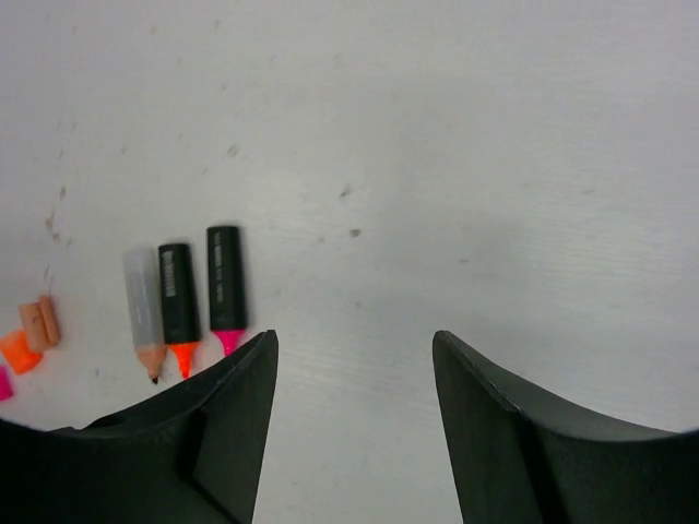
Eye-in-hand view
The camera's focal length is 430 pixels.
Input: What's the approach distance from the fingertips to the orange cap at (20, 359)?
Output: Around 0.086 meters forward.
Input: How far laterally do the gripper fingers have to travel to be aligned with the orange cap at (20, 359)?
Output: Looks like 0.281 meters to the left.
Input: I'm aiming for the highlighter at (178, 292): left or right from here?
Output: Left!
